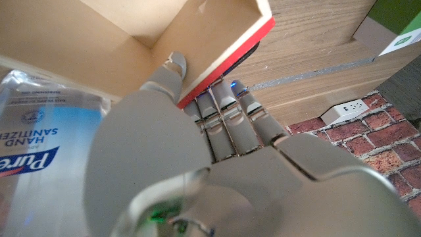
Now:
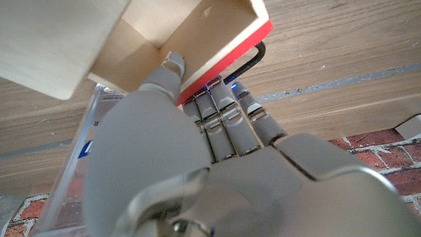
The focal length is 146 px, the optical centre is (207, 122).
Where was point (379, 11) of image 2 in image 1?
[304, 23]
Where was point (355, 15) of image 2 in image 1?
[287, 24]
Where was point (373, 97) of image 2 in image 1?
[305, 92]
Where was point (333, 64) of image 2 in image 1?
[273, 65]
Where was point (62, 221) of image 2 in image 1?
out of view
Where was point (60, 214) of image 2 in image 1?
out of view
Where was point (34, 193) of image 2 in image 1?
out of view
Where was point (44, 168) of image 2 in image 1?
out of view
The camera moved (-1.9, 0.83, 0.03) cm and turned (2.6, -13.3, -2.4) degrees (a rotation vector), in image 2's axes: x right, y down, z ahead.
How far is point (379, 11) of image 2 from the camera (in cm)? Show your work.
Same point in image 1: (304, 23)
Lens distortion: small, but non-square pixels can throw off triangulation
Depth ≈ 19.2 cm
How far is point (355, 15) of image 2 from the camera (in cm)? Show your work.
Same point in image 1: (287, 24)
Lens distortion: small, but non-square pixels can throw off triangulation
Depth ≈ 19.2 cm
